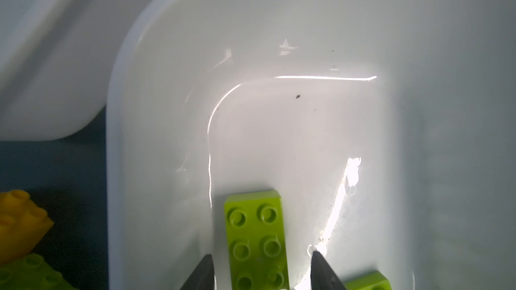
Operator: Please give the horizontal and the vertical move that line up the jaws with the long lime green lego. Reply in plain English.
Robot: In the plane perpendicular to the gripper's axis, the tool must move to align with the long lime green lego by 0.1cm to the left and 0.1cm up.
Operator: How far does the TCP still need to travel forward to reach the level of the long lime green lego? Reply in plain English.
Robot: Along where the gripper points, the separation between its tips and the long lime green lego is 1.2cm.
